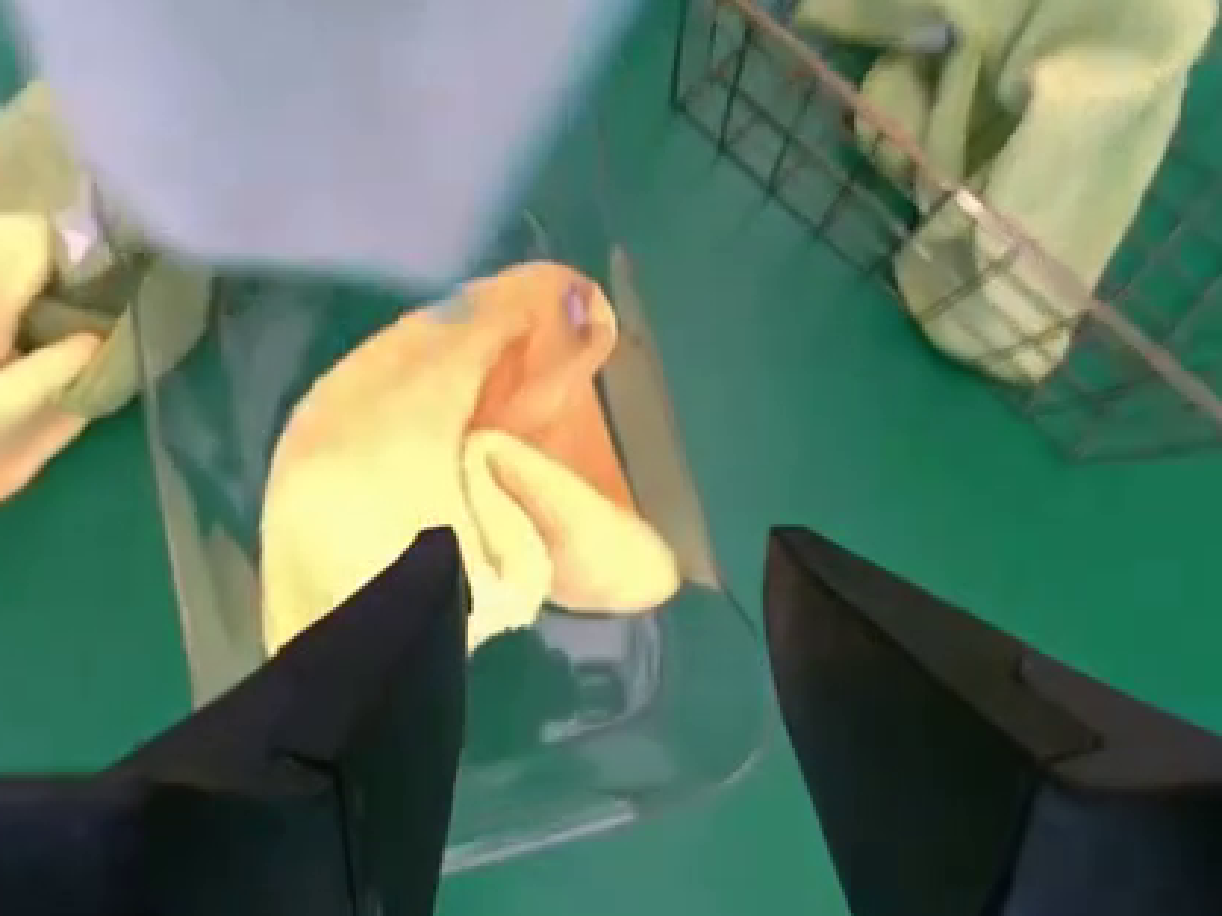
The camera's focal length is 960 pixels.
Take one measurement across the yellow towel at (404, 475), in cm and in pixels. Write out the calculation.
Physical size: about 13.6 cm
Edges: (262, 507), (607, 431)
Size in the image = sqrt((607 - 262)^2 + (507 - 431)^2) = 353 px
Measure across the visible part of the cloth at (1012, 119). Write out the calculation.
Physical size: about 17.0 cm
Edges: (796, 17), (1150, 185)
Size in the image = sqrt((1150 - 796)^2 + (185 - 17)^2) = 392 px
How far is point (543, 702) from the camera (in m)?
0.373
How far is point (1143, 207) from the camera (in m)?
0.434
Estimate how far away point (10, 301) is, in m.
0.355
